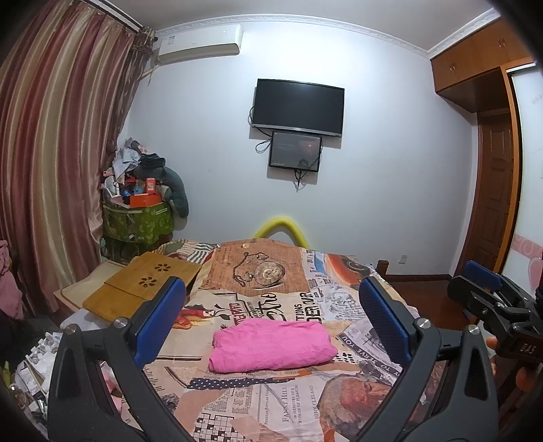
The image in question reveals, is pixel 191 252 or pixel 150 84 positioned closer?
pixel 191 252

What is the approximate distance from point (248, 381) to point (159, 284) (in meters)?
0.590

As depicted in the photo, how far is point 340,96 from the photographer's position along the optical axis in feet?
4.729

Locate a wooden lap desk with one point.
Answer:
[142,289]

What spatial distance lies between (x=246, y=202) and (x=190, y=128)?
84.4 cm

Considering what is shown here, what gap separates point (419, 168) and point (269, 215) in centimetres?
150.9

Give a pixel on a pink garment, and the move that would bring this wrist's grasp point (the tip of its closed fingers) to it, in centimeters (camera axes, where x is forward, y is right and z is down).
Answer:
(271, 345), offset (26.4, -0.1, 23.7)

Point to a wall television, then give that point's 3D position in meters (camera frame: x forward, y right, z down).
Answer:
[298,107], at (1.490, 0.208, -0.891)

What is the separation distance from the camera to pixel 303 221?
177.6cm

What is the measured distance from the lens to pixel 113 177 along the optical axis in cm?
143.1

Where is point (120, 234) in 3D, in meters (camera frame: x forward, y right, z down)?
(1.404, -1.260, 0.121)

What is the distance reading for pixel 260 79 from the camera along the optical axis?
56.98 inches

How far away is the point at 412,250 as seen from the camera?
70.56 inches

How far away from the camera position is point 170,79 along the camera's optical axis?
152.9cm

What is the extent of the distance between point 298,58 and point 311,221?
147.5 centimetres

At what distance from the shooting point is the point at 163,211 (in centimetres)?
159.7

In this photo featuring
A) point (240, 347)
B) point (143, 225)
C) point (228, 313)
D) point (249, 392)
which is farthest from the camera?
point (143, 225)

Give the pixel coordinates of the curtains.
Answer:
(57, 152)

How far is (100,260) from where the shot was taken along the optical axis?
1.236 meters

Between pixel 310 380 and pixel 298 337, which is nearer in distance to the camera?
pixel 310 380

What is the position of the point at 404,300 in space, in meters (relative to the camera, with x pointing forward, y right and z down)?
(1.555, 1.232, 0.748)

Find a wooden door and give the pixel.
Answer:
(491,190)
